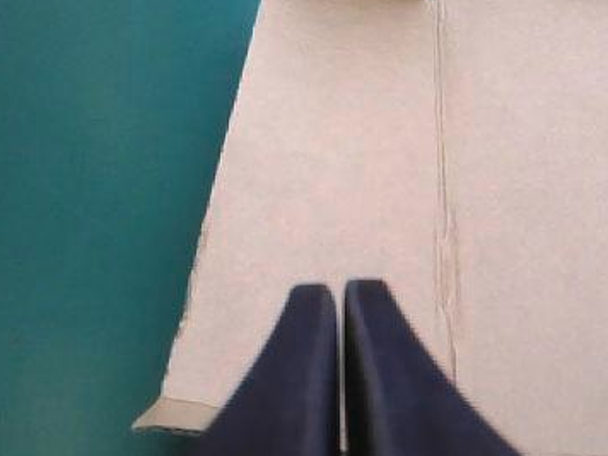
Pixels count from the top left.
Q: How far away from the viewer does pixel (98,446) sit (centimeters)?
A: 31
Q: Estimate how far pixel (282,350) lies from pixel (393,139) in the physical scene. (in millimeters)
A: 305
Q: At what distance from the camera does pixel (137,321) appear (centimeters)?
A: 35
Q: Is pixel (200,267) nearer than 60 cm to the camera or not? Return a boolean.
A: True
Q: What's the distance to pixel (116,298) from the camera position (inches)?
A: 14
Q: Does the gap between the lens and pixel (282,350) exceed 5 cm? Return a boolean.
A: True
